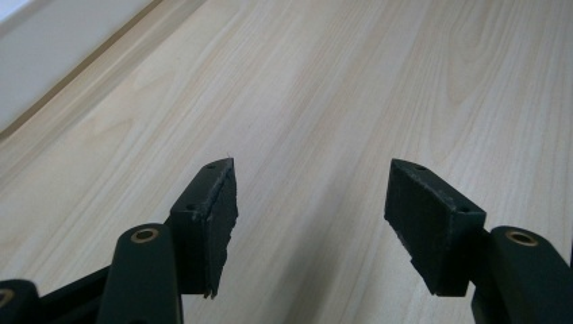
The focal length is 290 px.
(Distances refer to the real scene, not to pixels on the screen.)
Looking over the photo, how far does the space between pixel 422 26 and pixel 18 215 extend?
269 millimetres

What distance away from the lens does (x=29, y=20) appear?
0.148m

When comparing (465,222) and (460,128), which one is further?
(460,128)

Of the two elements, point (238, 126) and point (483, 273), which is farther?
point (238, 126)

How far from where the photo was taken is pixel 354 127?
0.169 meters

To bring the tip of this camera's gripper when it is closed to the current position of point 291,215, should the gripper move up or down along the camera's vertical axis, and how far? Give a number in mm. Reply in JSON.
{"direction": "down", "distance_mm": 19}

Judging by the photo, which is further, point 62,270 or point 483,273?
point 62,270

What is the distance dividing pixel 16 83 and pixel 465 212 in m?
0.212

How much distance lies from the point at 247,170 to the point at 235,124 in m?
0.031

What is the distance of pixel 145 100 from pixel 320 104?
0.356 ft

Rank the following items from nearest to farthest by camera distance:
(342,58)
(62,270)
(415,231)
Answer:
(415,231)
(62,270)
(342,58)

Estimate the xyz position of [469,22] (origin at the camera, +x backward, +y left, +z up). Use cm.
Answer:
(-20.3, -12.7, 9.8)

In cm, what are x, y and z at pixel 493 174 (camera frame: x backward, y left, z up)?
(-15.5, -11.0, -0.7)

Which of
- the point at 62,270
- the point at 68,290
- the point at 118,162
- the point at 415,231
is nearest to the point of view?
the point at 68,290

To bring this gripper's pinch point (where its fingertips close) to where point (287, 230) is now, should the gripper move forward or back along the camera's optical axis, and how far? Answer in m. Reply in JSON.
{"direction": "forward", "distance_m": 0.032}

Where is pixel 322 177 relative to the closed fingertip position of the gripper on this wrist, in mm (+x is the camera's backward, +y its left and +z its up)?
(-43, -9, -1)

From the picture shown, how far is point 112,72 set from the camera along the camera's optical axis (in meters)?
0.191

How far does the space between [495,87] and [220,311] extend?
200 mm

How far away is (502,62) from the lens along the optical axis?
187 millimetres

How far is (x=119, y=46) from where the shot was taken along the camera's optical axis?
0.660 feet

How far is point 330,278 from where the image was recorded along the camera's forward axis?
13.6cm

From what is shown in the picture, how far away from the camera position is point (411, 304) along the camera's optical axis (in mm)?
130

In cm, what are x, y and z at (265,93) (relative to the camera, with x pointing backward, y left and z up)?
(-18.1, 1.3, 4.2)

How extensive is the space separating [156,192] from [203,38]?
11.3 cm

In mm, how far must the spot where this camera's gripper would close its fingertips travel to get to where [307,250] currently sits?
45

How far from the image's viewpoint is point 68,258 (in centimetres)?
14.2

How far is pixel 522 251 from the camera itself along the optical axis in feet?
0.200
